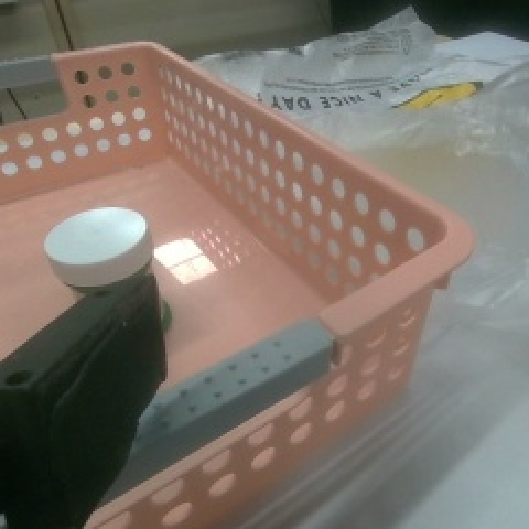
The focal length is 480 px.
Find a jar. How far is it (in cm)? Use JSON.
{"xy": [98, 250], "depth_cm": 19.0}
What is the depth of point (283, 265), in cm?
26.5
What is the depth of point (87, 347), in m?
0.066
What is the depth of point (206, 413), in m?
0.102
